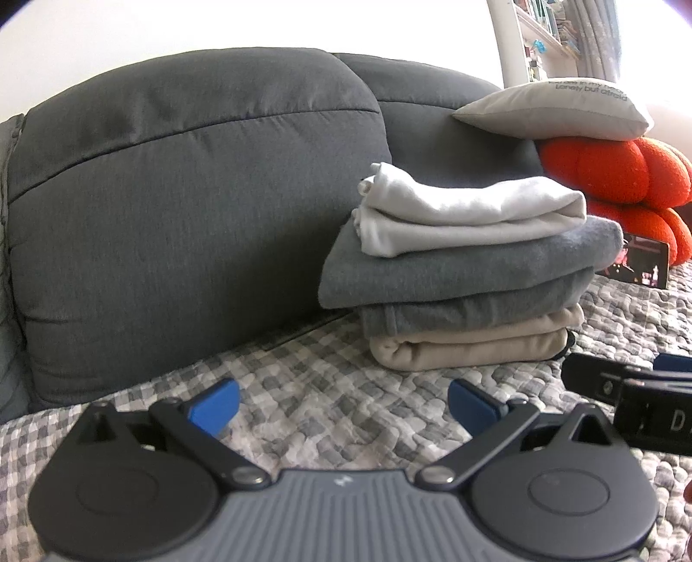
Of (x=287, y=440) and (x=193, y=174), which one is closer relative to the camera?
(x=287, y=440)

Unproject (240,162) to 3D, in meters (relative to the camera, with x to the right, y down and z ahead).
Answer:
(-0.114, -0.159, 0.326)

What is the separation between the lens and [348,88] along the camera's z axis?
1.388 feet

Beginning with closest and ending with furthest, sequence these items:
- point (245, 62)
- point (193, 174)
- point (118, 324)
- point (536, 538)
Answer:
1. point (536, 538)
2. point (118, 324)
3. point (193, 174)
4. point (245, 62)

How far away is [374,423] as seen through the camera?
0.731ft

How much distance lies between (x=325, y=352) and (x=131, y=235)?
231 mm

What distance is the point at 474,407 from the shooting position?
0.352 feet

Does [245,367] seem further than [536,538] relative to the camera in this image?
Yes

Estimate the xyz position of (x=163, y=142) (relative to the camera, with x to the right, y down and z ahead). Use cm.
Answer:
(-20.9, -19.0, 30.2)

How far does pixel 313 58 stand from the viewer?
412 millimetres

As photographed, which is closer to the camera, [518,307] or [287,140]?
[518,307]

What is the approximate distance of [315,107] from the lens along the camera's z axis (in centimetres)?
38.8

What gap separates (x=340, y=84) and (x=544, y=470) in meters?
0.53

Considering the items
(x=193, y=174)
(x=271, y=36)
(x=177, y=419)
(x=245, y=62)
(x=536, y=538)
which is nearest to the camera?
(x=536, y=538)

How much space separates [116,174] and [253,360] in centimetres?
26.4

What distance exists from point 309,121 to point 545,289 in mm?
345

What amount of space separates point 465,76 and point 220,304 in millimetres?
764

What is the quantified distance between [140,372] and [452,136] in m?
0.61

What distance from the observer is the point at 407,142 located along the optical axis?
48.6 cm

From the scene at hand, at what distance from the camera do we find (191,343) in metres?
0.30

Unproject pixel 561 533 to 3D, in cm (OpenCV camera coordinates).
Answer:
(3.9, 4.1, 3.7)

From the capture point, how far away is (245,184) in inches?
12.70

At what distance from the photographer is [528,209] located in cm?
19.4
